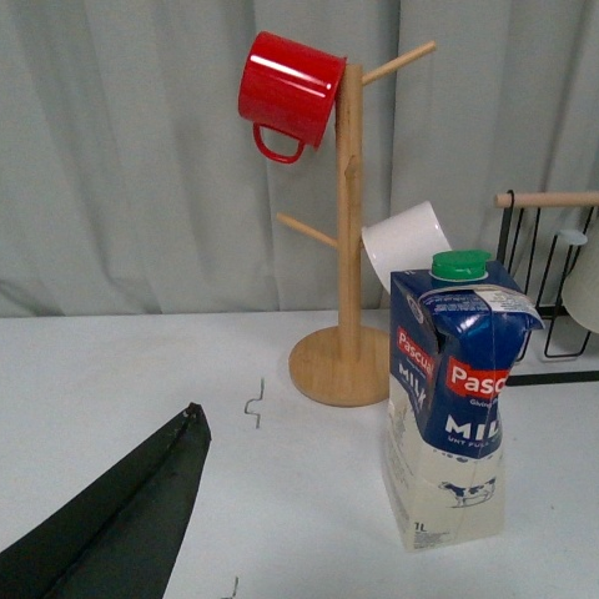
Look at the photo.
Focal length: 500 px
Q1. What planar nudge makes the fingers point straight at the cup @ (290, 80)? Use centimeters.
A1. left: 5.5, up: 3.2

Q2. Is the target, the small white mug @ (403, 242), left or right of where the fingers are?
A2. right

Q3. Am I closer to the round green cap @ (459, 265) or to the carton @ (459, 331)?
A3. carton

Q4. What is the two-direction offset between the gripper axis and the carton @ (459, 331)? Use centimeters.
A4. right: 4.1, down: 5.9

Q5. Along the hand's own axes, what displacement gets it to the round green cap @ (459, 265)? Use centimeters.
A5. right: 4.8, down: 4.6, forward: 16.8

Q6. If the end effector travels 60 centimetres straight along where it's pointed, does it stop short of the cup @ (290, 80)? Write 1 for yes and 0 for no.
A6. 0

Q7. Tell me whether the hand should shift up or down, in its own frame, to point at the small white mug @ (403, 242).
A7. down

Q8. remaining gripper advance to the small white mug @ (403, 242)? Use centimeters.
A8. 31.6

